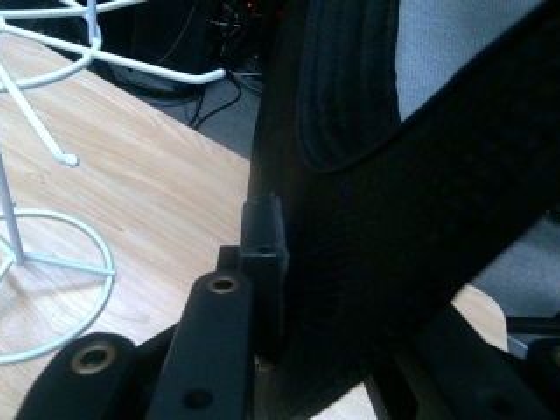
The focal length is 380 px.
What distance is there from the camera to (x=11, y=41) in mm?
490

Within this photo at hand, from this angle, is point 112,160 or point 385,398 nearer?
point 385,398

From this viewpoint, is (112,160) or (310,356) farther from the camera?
(112,160)

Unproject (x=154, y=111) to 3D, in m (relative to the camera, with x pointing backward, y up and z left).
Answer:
(-0.495, 0.132, 0.167)

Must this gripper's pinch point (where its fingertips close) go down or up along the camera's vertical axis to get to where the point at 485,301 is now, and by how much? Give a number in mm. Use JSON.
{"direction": "down", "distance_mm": 99}

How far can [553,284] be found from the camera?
165.0 centimetres

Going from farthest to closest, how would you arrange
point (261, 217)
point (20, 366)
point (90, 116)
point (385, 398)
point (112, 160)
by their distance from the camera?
point (90, 116) → point (112, 160) → point (20, 366) → point (261, 217) → point (385, 398)

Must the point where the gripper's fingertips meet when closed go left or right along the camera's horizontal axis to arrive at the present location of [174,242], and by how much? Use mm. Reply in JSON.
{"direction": "left", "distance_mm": 103}

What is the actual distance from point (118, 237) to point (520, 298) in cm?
161.2

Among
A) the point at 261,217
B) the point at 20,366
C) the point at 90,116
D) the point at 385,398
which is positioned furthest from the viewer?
the point at 90,116

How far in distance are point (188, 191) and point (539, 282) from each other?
1.710m

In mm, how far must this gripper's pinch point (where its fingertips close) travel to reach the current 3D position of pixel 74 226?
287

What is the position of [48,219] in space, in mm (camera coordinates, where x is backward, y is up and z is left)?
(-325, -9, 208)

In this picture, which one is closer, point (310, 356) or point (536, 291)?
point (310, 356)

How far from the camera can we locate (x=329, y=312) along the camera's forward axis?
0.069m

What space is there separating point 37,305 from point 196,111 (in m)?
1.495

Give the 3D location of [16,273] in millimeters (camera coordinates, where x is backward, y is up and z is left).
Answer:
(-282, -50, 207)

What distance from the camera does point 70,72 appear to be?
14.4cm

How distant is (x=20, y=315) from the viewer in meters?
0.262

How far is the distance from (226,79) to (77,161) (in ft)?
6.498

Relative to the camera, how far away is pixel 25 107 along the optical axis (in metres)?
0.118

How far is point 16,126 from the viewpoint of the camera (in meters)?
0.390

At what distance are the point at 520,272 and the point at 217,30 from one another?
5.474 ft

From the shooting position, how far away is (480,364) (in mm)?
59

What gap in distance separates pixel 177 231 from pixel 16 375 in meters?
0.174

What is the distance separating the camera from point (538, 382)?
5.9 cm

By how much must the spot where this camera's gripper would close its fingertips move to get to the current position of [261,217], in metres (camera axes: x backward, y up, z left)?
(0.017, 0.007, 0.006)
